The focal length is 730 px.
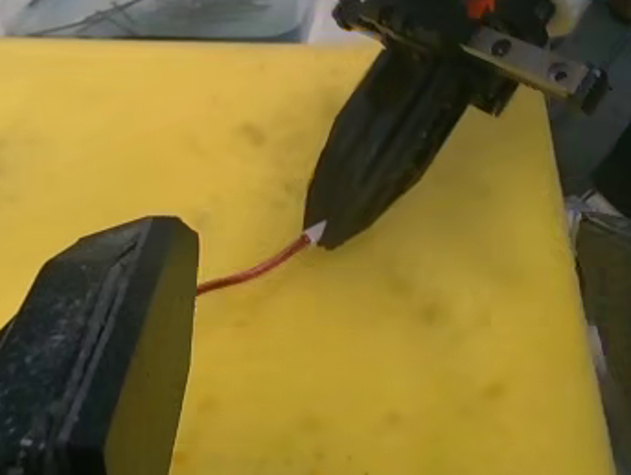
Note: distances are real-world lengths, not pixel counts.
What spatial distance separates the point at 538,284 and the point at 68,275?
20.3cm

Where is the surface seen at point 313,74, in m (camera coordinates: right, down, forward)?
(-0.001, -0.085, 0.374)

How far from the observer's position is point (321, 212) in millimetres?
248

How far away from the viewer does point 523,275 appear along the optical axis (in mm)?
251

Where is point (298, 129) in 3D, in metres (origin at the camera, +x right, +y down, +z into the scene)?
(-0.007, -0.049, 0.331)

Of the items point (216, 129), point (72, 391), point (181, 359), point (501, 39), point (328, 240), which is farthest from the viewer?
point (216, 129)

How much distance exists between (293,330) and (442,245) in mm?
66

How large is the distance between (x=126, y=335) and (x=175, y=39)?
0.393 meters

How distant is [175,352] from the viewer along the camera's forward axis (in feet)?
0.261

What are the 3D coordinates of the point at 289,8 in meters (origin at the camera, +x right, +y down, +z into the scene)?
(-0.015, -0.134, 0.419)

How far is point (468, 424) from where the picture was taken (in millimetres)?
207

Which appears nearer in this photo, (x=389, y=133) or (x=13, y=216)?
(x=389, y=133)

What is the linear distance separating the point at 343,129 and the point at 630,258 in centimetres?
16.7

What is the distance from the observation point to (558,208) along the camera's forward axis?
0.914 feet

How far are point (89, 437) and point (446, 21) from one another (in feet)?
0.593

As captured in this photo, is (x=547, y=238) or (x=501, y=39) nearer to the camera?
(x=501, y=39)

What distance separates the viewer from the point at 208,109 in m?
0.349

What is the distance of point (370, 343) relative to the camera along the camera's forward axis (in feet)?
0.752

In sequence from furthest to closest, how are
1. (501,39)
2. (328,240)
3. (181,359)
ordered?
(328,240)
(501,39)
(181,359)

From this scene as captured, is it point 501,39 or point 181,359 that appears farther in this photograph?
point 501,39

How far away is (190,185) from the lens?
0.980 feet

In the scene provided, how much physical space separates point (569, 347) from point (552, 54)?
9.0cm

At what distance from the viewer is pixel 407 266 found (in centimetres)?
25.5
